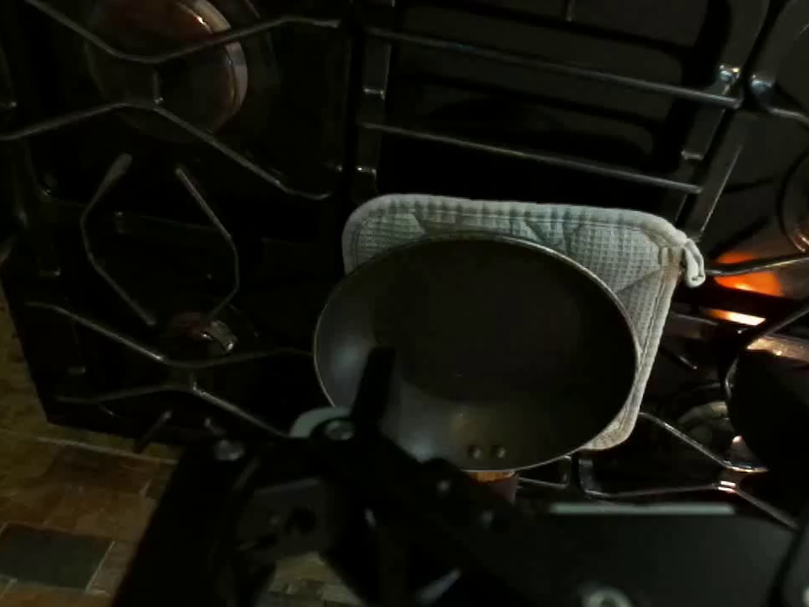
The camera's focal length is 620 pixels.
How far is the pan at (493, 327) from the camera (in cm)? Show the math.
Real size ≈ 18.9 cm
Edges: (323, 310), (630, 390)
Size in the image = √((630 − 323)² + (390 − 310)²) = 317 px
Depth = focal length × real size / size in the image = 620 × 18.9 / 317 = 37.0 cm
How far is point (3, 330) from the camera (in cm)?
55.4
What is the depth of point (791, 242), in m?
0.404
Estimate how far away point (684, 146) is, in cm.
35.9
